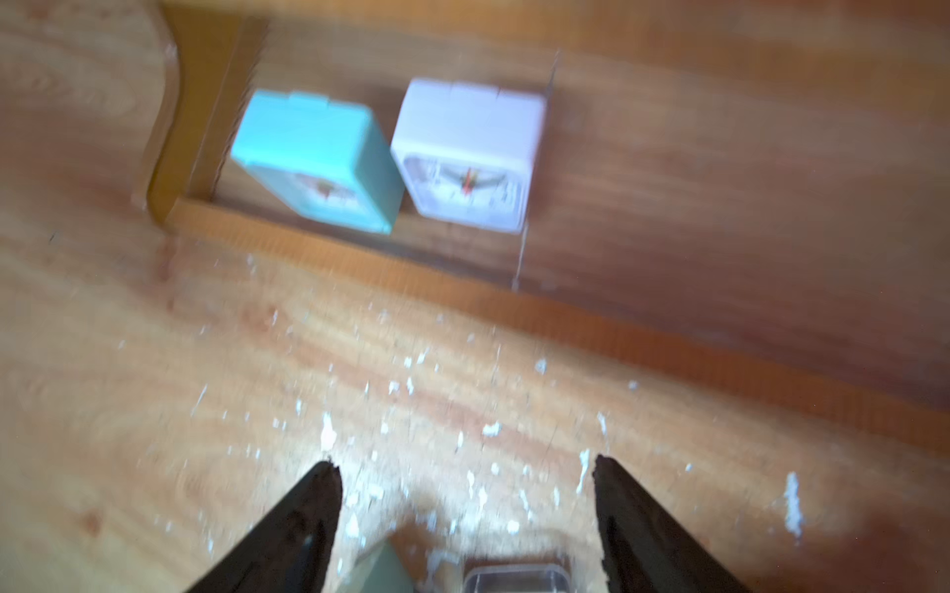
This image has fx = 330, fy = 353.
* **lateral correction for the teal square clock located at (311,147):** left
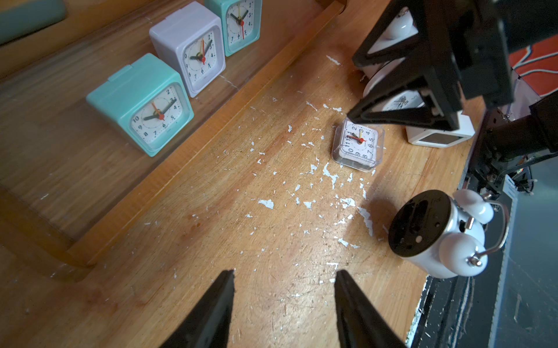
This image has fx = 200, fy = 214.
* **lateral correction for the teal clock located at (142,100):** left
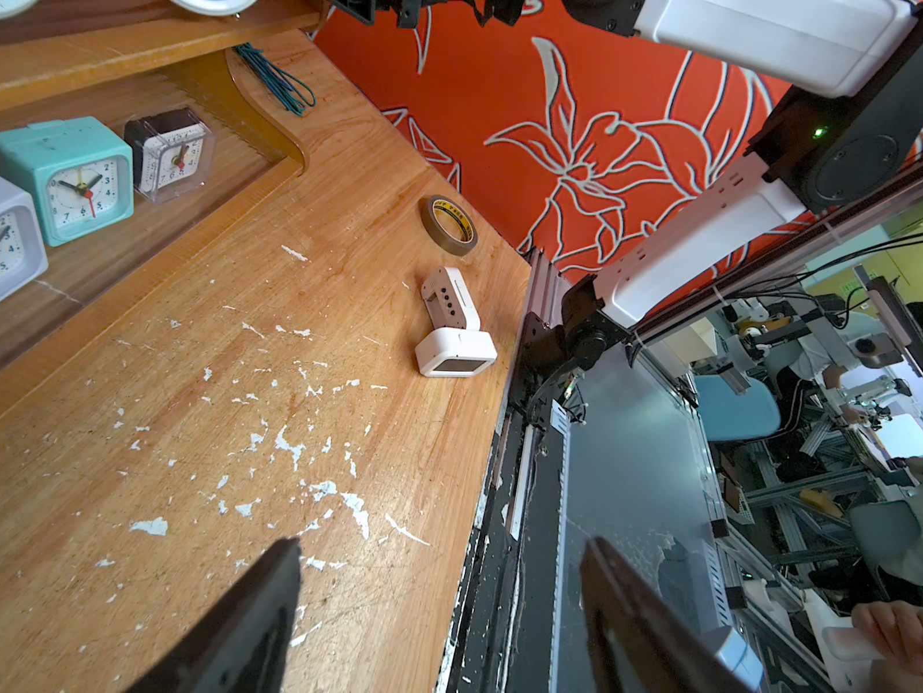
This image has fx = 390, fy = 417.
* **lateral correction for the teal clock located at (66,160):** left
